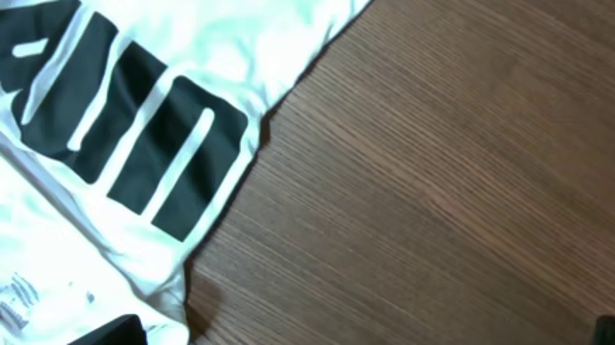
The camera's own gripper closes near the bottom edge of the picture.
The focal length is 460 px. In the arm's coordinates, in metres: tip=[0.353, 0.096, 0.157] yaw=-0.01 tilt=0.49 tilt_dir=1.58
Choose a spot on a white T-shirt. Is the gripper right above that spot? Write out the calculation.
White T-shirt: at (123, 35)
Spot straight below the gripper: (372, 246)
Gap right in the image: about -0.134 m
Gap up in the image: about 0.114 m
Image right, in the arm's axes = (cos(yaw), sin(yaw)) = (cos(-0.01), sin(-0.01)) = (1.000, -0.010)
Image up, in the arm's axes = (-sin(yaw), cos(yaw)) = (0.010, 1.000)
Move = gap right * image right + gap up * image up = -0.134 * (1.000, -0.010) + 0.114 * (0.010, 1.000) = (-0.133, 0.115) m
Target = tip + move = (0.353, 0.096) + (-0.133, 0.115) = (0.220, 0.211) m
Length of the move = sqrt((-0.133)^2 + 0.115^2) = 0.176 m
Lined up (within 0.02 m)? 0.176 >= 0.02, so no
